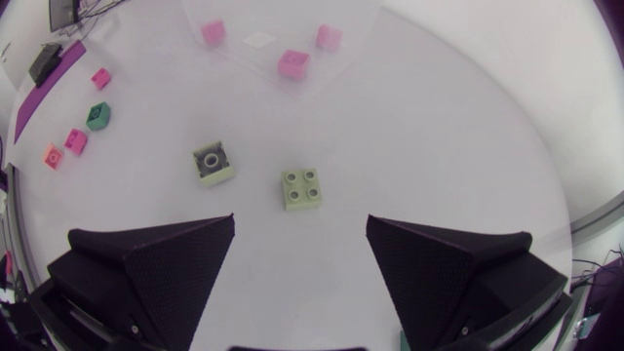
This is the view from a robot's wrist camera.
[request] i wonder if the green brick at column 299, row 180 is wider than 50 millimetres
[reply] no
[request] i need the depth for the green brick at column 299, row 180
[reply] 190 millimetres
